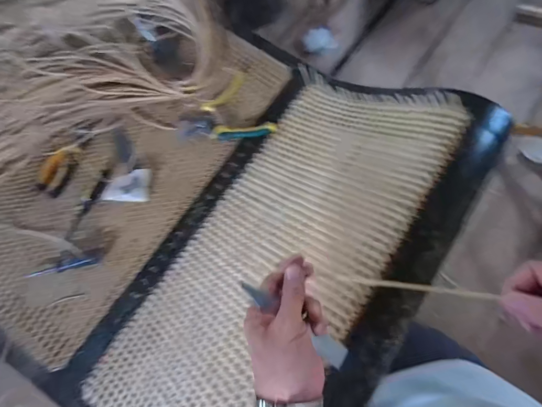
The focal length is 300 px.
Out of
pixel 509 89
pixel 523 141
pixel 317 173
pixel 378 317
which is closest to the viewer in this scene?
pixel 378 317

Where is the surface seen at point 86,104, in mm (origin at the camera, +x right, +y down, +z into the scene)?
(-344, -184, 566)

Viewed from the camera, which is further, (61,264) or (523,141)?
(523,141)

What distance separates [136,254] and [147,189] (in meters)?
0.12

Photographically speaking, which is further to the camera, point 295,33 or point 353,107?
point 295,33

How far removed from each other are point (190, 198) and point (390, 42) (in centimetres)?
146.1

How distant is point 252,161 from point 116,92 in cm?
29.2

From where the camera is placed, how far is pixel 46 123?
0.54m

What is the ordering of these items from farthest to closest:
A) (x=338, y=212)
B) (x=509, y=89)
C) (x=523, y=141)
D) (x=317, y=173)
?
(x=509, y=89) > (x=523, y=141) > (x=317, y=173) > (x=338, y=212)

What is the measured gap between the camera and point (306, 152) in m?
0.55

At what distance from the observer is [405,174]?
1.473 feet

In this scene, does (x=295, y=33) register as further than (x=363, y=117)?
Yes

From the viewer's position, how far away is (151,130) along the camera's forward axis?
0.57m

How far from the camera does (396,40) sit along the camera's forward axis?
59.70 inches

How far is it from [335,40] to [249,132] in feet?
3.83

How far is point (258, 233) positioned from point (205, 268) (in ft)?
0.35

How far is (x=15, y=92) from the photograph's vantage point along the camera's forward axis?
0.56m

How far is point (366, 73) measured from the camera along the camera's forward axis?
5.154ft

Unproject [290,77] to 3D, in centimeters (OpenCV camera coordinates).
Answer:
(4.0, -25.8, 62.3)

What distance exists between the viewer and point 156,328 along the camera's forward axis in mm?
488

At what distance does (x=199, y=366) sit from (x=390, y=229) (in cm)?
32.9

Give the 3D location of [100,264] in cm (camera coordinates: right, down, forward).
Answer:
(-29.6, 10.6, 52.9)

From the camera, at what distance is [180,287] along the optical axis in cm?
50.1
